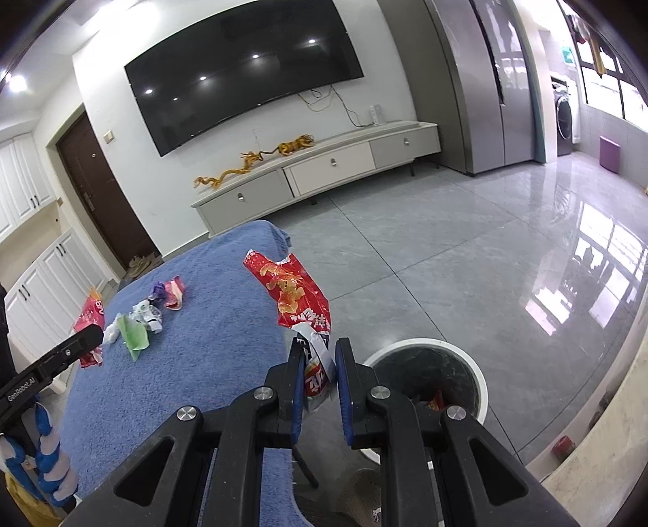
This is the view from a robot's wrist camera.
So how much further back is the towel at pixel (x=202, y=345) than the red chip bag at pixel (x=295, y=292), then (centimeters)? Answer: 18.3 cm
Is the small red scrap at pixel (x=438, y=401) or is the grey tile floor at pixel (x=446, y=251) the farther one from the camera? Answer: the grey tile floor
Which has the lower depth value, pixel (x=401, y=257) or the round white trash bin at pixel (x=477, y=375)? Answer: the round white trash bin at pixel (x=477, y=375)
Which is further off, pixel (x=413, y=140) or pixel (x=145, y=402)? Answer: pixel (x=413, y=140)
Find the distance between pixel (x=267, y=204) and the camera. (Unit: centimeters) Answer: 157.6 cm
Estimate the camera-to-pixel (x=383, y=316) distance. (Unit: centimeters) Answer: 85.7 cm
